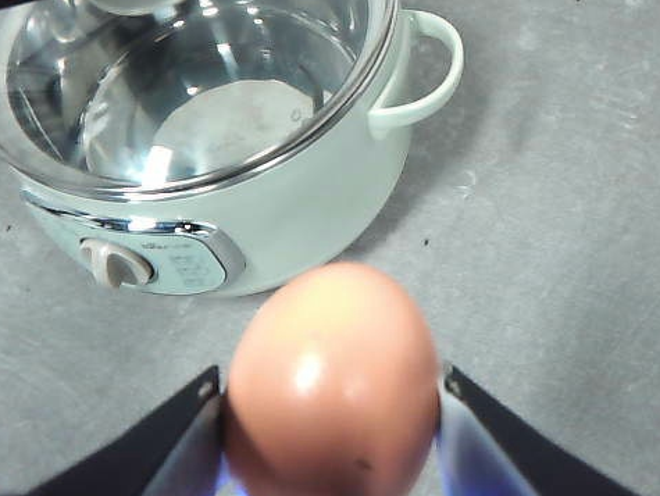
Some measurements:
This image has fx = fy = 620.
Operator: How far away from the viewer does the egg located at (x=334, y=403) sit?
Robot: About 10.4 cm.
Operator: How far away from the viewer does the spot at pixel (x=161, y=452) sit?
Robot: About 9.1 cm.
Operator: How far away from the viewer does the spot at pixel (x=646, y=92) sit?
Robot: About 44.8 cm.
Operator: How far away from the viewer does the spot at pixel (x=595, y=445) sit?
Robot: About 34.4 cm.
Operator: How far away from the viewer does the spot at pixel (x=288, y=236) sit?
Robot: About 34.1 cm.
Operator: How far away from the viewer does the spot at pixel (x=516, y=138) sit?
Robot: About 44.4 cm.
Operator: In terms of distance from the camera, does the spot at pixel (x=538, y=28) exceed the spot at pixel (x=20, y=22)? Yes or no?
Robot: Yes
Operator: Report the point-to-point distance between the spot at pixel (x=288, y=236) and the egg located at (x=334, y=403).
Robot: Just about 24.0 cm.
